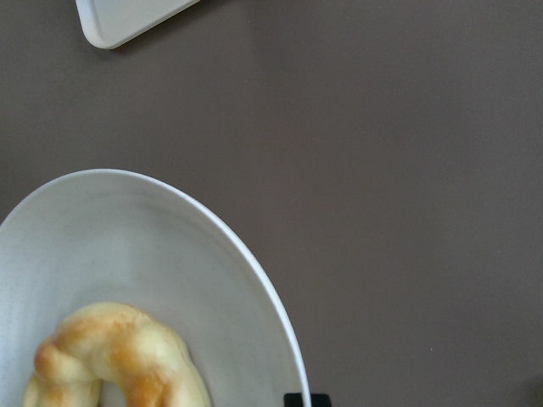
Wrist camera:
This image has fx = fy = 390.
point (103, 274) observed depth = 19.1 centimetres
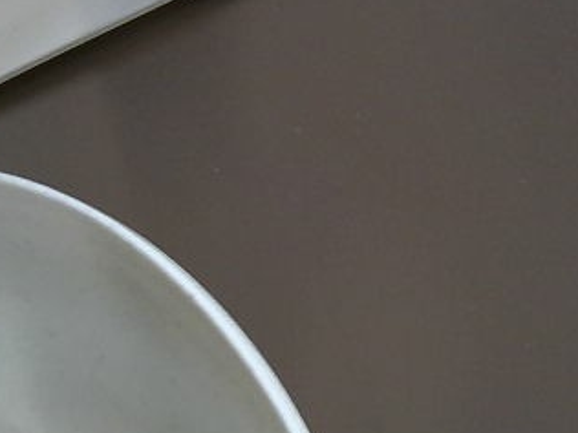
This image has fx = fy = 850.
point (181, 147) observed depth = 38.2 centimetres
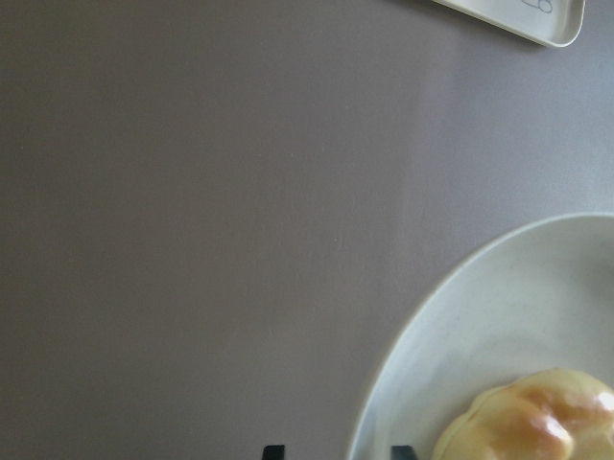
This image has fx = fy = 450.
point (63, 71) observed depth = 28.2 centimetres
